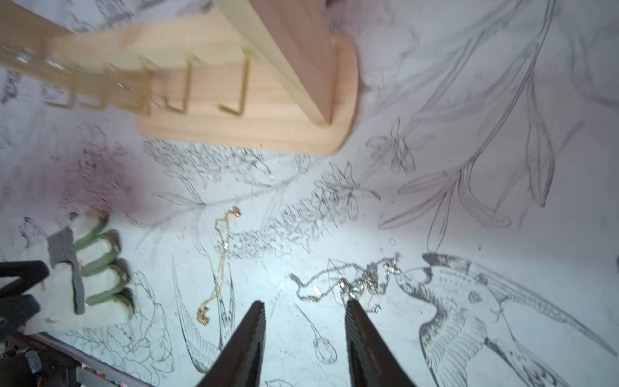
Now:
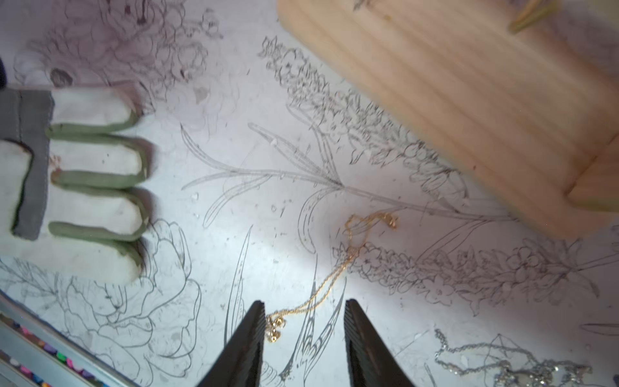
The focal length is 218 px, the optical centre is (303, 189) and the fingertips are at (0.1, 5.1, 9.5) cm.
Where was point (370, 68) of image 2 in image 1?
[192, 130]
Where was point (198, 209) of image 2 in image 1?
[146, 257]
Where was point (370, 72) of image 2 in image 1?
[193, 132]
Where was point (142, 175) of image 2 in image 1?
[114, 250]
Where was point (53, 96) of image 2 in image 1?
[70, 228]
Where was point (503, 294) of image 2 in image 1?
[319, 228]
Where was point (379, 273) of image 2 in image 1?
[244, 251]
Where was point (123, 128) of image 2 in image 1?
[101, 228]
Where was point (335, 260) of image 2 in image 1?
[219, 254]
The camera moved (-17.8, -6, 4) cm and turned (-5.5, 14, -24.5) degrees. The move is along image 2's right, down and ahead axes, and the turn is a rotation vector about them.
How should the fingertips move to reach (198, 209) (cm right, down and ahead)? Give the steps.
Match in image 1: (146, 257)
Lens distortion: small
Without the rotation = (146, 257) rotated by (5.5, -14, 24.5) degrees = (34, 149)
Disparity in x = 34 - 198 = -164 px
Pixels from centre = 34 - 303 = -269 px
Depth = (focal length * move right - pixels from centre * move ahead) / disparity = (218 * (-17.8) - (-269) * 4) / (-164) = (-3880.4 - (-1076)) / (-164) = -2804.4 / (-164) = 17.1 cm
Right of the camera ≈ -8.3 cm
Down from the camera ≈ 1.4 cm
From the fingertips = (right, down, depth) - fingertips = (-8.3, 1.4, 17.1) - (0.1, 5.1, 9.5) = (-8.4, -3.7, 7.6) cm
Between the fingers? no
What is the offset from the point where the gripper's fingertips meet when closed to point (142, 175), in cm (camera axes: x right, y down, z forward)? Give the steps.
Match in image 1: (114, 250)
Lens distortion: small
Without the rotation = (114, 250) rotated by (5.5, -14, 24.5) degrees = (-13, 121)
Disparity in x = -13 - 142 = -155 px
Pixels from centre = -13 - 303 = -316 px
Depth = (focal length * move right - pixels from centre * move ahead) / disparity = (218 * (-17.8) - (-316) * 4) / (-155) = (-3880.4 - (-1264)) / (-155) = -2616.4 / (-155) = 16.9 cm
Right of the camera = (x - centre x) * depth / focal length = (142 - 303) * 16.9 / 218 = -12.5 cm
Down from the camera = (y - centre y) * depth / focal length = (175 - 189) * 16.9 / 218 = -1.1 cm
From the fingertips = (right, down, depth) - fingertips = (-12.5, -1.1, 16.9) - (0.1, 5.1, 9.5) = (-12.6, -6.2, 7.4) cm
Between the fingers? no
